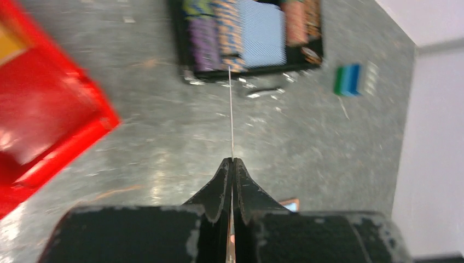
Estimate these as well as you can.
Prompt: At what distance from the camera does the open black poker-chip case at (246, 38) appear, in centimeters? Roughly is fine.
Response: about 37 centimeters

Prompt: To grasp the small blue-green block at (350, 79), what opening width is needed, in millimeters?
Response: about 51 millimeters

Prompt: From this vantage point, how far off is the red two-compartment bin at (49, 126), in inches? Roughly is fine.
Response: about 10 inches

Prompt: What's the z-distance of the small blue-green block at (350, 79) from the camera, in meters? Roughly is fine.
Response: about 0.52 meters

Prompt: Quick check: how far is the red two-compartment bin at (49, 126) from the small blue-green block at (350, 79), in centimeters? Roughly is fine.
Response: about 54 centimeters

